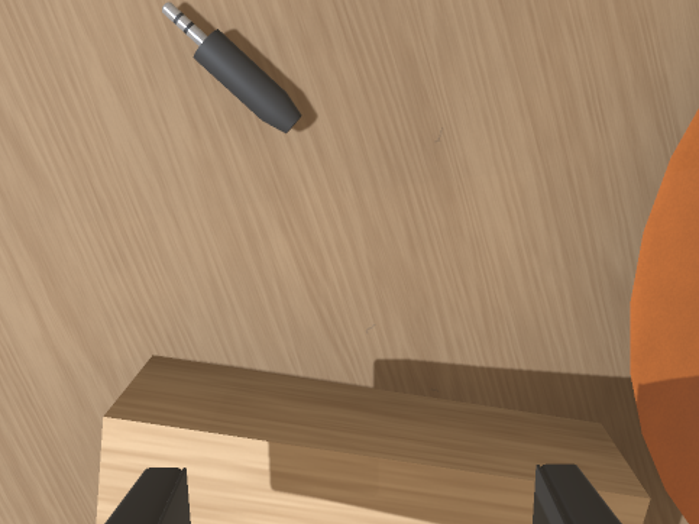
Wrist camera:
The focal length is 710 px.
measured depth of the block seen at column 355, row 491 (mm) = 182
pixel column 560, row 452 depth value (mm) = 197
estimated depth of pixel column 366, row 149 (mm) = 202
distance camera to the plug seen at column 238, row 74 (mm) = 188
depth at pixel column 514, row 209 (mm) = 205
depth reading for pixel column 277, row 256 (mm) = 210
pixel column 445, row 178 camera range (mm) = 203
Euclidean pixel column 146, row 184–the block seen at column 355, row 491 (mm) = 104
